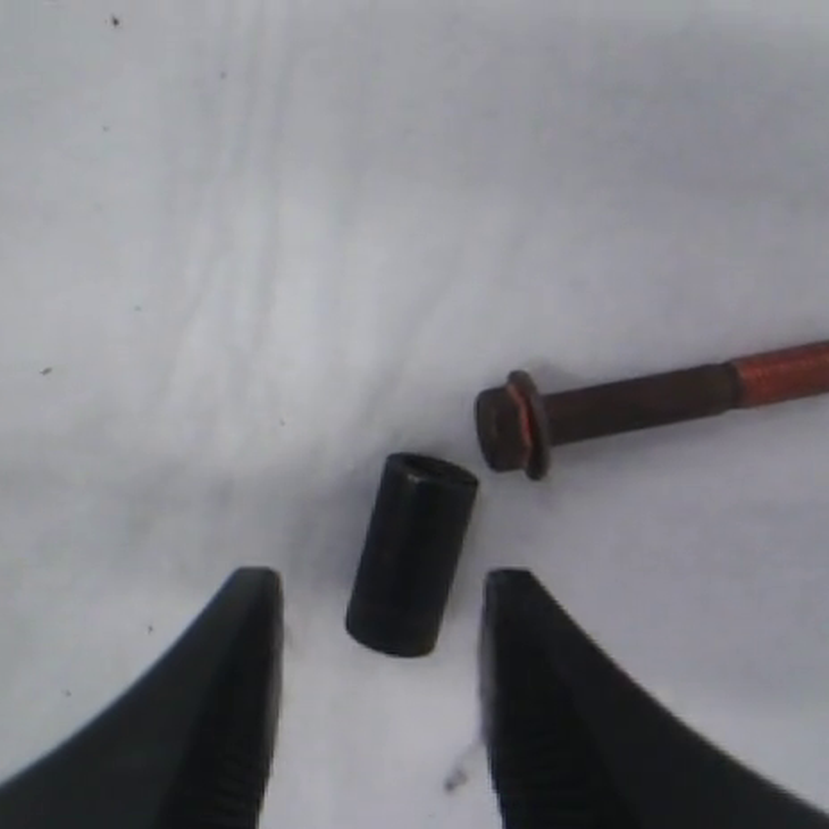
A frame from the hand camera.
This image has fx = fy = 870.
need width of the black sleeve at (415, 556) approximately 1.8 centimetres
How long would the black sleeve at (415, 556) be if I held it up to a ruler? approximately 3.8 centimetres
What distance is the black sleeve at (415, 556) from the camera at? approximately 16.1 centimetres
